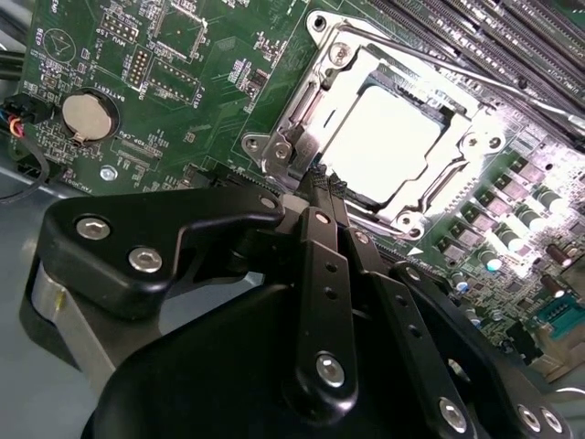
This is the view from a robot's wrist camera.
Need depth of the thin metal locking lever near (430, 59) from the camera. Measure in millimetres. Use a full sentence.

Along the camera's viewing axis, the thin metal locking lever near (430, 59) is 144 mm out.

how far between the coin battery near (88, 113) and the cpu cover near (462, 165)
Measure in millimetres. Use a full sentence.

The distance of the coin battery near (88, 113) from the cpu cover near (462, 165) is about 164 mm.

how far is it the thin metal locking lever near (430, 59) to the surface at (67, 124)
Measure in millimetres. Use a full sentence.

The actual distance between the thin metal locking lever near (430, 59) and the surface at (67, 124) is close to 153 mm.

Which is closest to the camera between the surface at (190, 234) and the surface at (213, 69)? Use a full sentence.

Between the surface at (190, 234) and the surface at (213, 69), the one more in the foreground is the surface at (190, 234).

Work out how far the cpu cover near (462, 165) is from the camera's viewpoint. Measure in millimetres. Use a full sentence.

From the viewpoint of this photo, the cpu cover near (462, 165) is 164 mm away.

